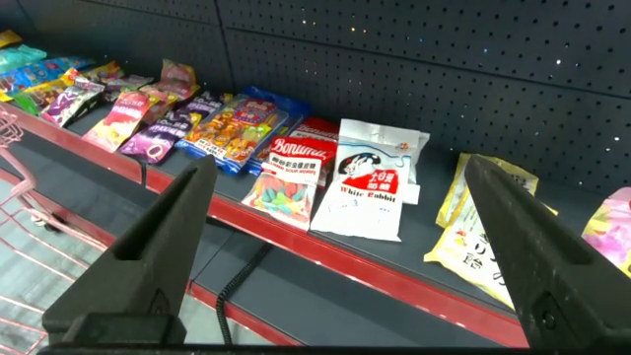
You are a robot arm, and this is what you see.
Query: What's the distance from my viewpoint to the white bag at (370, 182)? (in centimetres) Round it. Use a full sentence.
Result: The estimated depth of the white bag at (370, 182) from the camera is 53 centimeters.
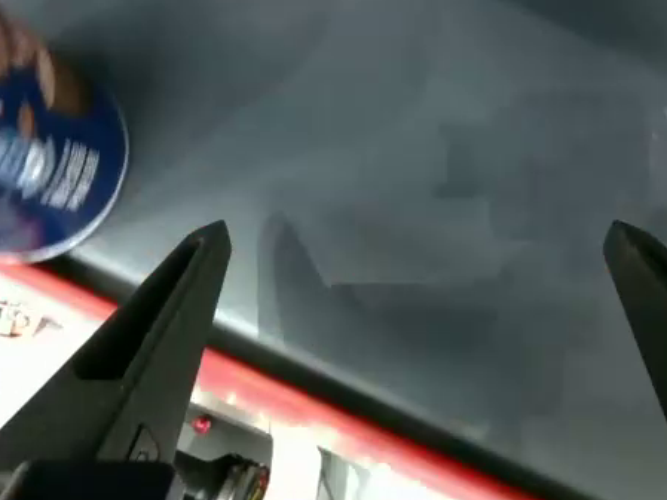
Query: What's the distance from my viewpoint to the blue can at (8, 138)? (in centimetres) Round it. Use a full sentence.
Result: The estimated depth of the blue can at (8, 138) from the camera is 12 centimeters.
